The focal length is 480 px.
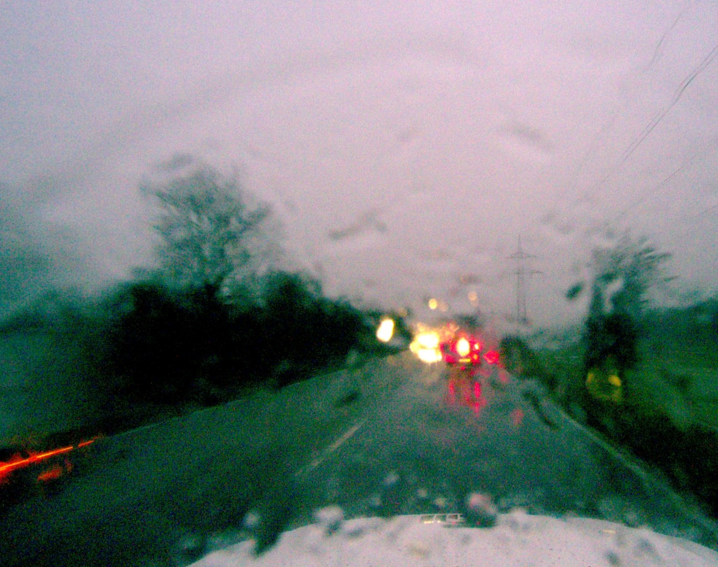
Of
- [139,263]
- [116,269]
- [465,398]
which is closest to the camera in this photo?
[116,269]

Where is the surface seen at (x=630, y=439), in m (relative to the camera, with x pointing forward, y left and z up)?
(6.09, -3.93, -2.21)

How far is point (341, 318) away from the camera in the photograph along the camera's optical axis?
46.1 m

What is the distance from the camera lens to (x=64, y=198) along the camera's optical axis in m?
4.47

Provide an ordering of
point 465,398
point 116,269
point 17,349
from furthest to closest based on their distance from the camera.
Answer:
point 465,398 → point 116,269 → point 17,349

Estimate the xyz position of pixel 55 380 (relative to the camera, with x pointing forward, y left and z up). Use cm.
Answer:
(411, 222, -76)

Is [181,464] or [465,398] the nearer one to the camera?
[181,464]

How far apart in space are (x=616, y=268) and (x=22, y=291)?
19.8m

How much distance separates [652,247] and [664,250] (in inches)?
17.8

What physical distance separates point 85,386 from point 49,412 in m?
0.39

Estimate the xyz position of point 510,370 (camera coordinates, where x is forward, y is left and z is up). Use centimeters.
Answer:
(1929, -661, -370)

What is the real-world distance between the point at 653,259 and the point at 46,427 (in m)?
19.0

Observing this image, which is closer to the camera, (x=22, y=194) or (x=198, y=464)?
(x=22, y=194)

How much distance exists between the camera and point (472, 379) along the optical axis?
19.9m

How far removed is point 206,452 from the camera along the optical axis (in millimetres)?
6654

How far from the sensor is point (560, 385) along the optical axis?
1248cm

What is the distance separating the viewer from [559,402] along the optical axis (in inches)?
392

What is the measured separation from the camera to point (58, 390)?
4.16 meters

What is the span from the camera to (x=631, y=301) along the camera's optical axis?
17478 mm

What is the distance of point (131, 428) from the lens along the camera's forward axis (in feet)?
15.6

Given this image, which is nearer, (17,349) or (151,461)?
(17,349)

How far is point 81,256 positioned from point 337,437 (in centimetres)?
414

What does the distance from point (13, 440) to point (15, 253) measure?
1.30 metres
